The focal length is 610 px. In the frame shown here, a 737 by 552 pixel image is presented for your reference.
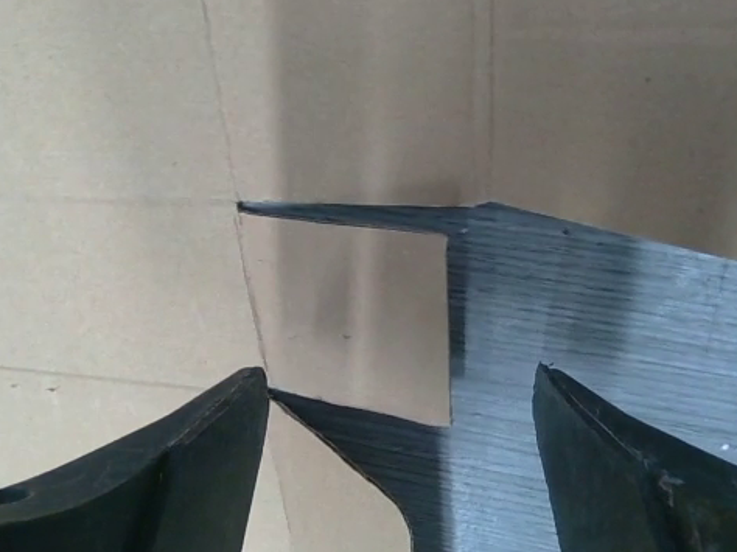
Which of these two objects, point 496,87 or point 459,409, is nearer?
point 496,87

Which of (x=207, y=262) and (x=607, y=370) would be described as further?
(x=207, y=262)

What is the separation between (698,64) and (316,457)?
5.89 inches

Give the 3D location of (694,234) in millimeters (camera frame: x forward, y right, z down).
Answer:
(120, 66, -9)

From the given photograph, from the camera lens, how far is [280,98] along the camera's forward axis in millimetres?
146

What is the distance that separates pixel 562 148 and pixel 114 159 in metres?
0.115

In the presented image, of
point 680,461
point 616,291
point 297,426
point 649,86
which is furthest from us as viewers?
point 297,426

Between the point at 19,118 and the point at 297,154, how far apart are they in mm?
79

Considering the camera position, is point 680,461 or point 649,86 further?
point 649,86

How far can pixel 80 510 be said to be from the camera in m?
0.068

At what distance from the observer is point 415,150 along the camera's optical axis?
0.142 m

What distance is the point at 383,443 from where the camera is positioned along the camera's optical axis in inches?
7.26

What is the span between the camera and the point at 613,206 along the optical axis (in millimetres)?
130

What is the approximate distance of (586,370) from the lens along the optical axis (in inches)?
6.07

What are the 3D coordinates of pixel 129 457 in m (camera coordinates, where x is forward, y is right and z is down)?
(0.092, -0.036, 0.027)

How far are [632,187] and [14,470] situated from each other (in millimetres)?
246

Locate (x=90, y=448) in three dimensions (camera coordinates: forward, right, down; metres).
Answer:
(0.224, -0.101, 0.063)

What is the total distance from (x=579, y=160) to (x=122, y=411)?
16.7 cm

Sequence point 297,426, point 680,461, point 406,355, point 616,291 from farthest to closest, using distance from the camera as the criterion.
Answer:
point 297,426 > point 406,355 > point 616,291 > point 680,461

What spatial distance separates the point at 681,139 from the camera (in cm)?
12.2

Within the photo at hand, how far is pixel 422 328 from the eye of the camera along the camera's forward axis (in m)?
0.163

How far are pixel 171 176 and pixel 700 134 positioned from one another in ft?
0.414

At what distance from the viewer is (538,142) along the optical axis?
133 mm
